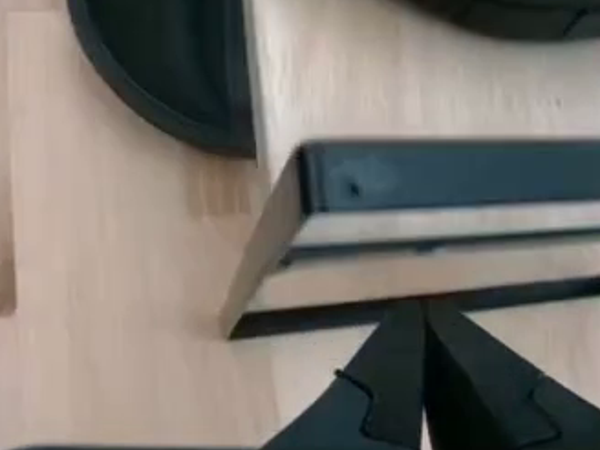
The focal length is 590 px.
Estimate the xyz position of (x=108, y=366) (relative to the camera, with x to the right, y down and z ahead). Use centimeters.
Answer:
(-7.4, 5.5, 23.9)

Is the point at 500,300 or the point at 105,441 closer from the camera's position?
the point at 105,441

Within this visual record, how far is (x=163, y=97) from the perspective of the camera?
23.6cm

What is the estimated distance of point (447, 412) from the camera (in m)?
0.080

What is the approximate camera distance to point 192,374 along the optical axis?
0.244 metres

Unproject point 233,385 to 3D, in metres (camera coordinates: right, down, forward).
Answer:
(-0.026, 0.066, 0.246)

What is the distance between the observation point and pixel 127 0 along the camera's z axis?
0.248 metres

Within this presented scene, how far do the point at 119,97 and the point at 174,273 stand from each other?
74mm

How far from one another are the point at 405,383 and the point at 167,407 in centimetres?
18.8

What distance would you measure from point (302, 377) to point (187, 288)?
0.202 feet

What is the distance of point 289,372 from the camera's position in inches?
9.92

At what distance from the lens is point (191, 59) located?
24.0 cm

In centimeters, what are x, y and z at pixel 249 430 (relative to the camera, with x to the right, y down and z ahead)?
(-2.0, 8.3, 24.2)

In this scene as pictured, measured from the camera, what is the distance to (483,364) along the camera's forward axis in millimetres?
74

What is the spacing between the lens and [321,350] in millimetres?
257

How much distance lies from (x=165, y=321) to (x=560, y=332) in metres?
0.189

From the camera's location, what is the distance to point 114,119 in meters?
0.264

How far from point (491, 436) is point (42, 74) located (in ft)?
0.839

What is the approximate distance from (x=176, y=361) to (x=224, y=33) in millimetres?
134
